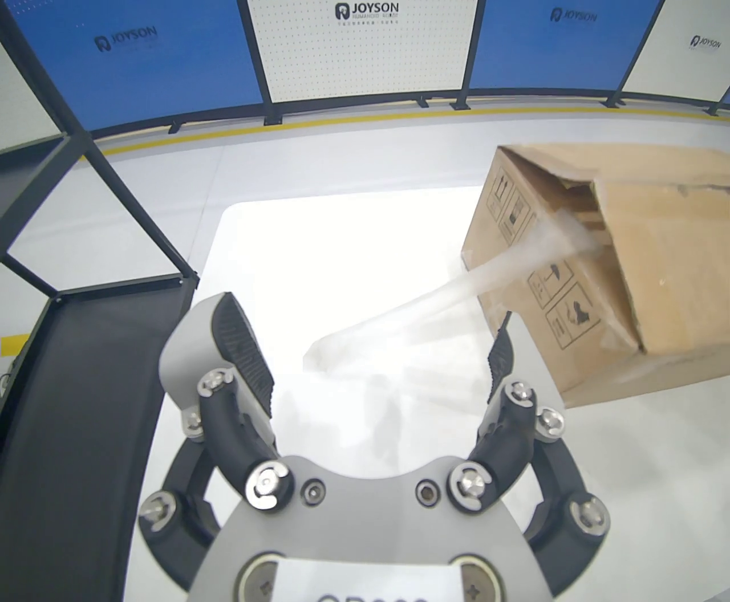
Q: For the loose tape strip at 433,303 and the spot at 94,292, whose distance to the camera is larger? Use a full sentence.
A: Of the loose tape strip at 433,303 and the spot at 94,292, the more distant from the viewpoint is the spot at 94,292.
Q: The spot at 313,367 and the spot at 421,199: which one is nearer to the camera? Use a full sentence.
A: Measured from the camera, the closer of the spot at 313,367 and the spot at 421,199 is the spot at 313,367.
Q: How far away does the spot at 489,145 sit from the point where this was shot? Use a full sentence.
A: The camera sees the spot at 489,145 at a depth of 1.78 meters.
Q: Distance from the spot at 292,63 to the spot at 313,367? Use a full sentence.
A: Between the spot at 313,367 and the spot at 292,63, the distance is 2.26 meters.
